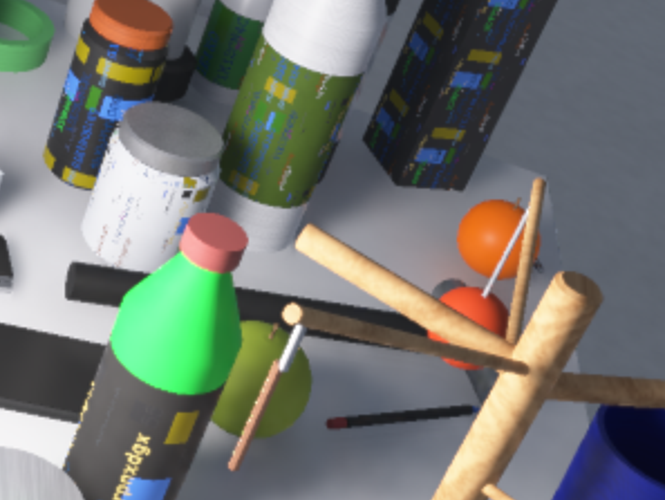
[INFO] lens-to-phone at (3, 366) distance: 81cm
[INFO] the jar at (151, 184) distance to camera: 90cm
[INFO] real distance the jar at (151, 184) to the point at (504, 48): 36cm
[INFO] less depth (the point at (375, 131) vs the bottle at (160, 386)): the bottle at (160, 386)
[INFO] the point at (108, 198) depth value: 92cm
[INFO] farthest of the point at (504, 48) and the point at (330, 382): the point at (504, 48)
